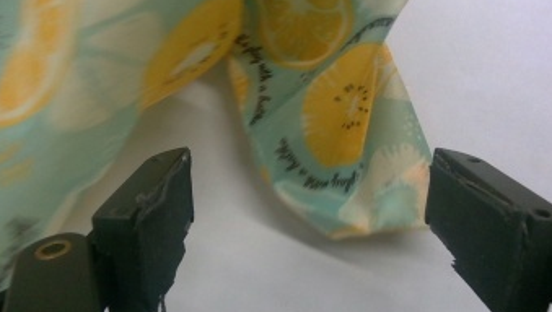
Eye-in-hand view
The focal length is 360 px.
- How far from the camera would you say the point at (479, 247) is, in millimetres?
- It's about 77 millimetres away.
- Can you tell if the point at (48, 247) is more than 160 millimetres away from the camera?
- No
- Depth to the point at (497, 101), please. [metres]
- That's 0.185 metres.
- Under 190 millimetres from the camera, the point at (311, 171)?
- Yes
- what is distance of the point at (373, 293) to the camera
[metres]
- Looks like 0.158 metres.
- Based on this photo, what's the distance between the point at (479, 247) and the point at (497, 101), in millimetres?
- Looks like 139 millimetres.
